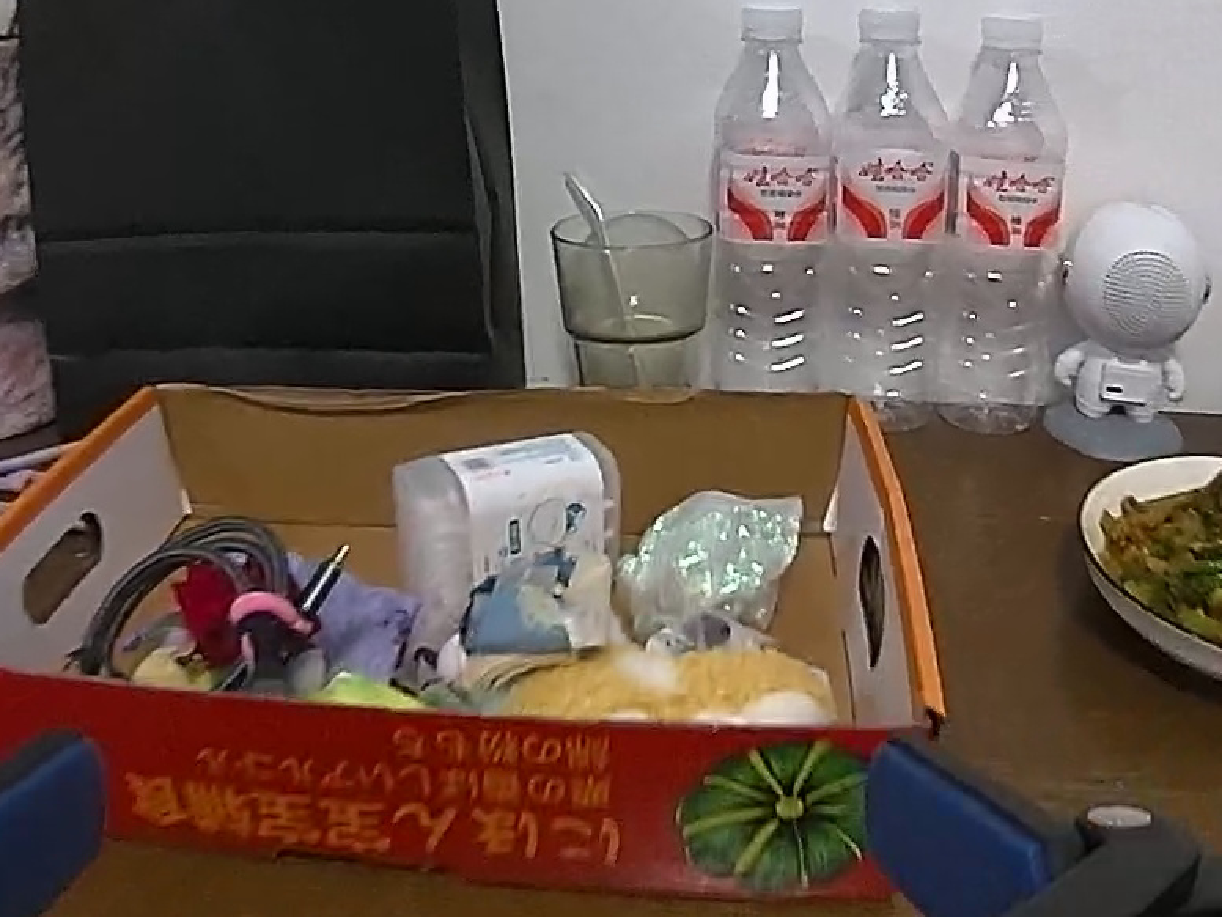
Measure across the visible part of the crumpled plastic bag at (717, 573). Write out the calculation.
Real size ~ 6.0 cm
Opposite edges: (618, 564), (781, 580)
Apparent size = sqrt((781 - 618)**2 + (580 - 564)**2) = 164 px
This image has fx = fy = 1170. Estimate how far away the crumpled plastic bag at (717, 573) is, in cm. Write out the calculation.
Depth = focal length * real size / apparent size = 1170 * 6.0 / 164 = 42.8 cm
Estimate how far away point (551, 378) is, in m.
0.696
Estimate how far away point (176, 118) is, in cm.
57.2
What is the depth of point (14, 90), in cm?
62.4
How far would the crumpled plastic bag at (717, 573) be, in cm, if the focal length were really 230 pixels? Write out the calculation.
Depth = focal length * real size / apparent size = 230 * 6.0 / 164 = 8.4 cm
